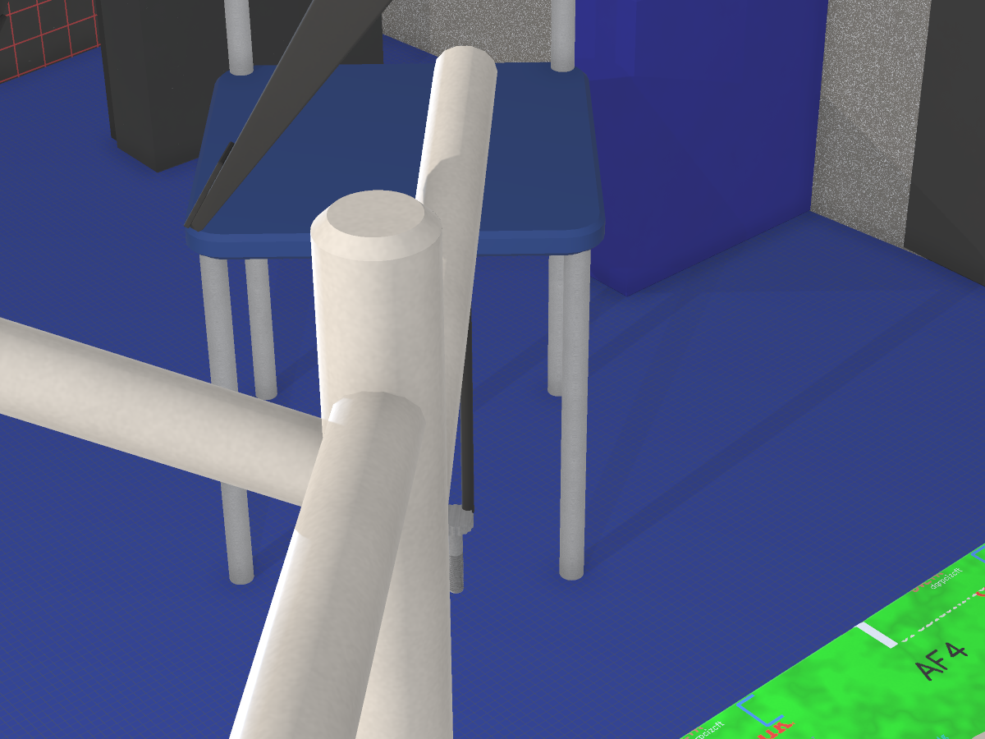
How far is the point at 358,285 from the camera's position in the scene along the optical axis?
0.809 ft

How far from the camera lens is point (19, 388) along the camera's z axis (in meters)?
0.261

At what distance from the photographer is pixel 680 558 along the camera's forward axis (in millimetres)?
2480

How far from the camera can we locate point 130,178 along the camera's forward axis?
10.755 ft

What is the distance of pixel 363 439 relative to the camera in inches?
9.59

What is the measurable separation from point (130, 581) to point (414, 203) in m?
2.251

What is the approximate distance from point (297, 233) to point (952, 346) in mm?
1062

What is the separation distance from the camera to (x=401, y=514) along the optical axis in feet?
0.780

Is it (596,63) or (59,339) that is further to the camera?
(596,63)

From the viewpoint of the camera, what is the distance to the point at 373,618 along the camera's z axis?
0.217 m

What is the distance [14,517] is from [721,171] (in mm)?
1094

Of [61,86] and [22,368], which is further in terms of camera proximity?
[61,86]

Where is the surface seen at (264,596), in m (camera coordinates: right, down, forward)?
(-0.259, 0.258, 2.426)

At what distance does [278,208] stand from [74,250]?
36.82 inches

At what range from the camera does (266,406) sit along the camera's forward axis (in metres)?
0.267

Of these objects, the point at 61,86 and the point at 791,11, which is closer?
the point at 791,11

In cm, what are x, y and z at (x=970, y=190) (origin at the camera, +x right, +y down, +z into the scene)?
(65.9, -24.7, 294.0)

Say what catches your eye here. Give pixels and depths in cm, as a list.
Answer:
- bolt [456,530]: 40.2 cm
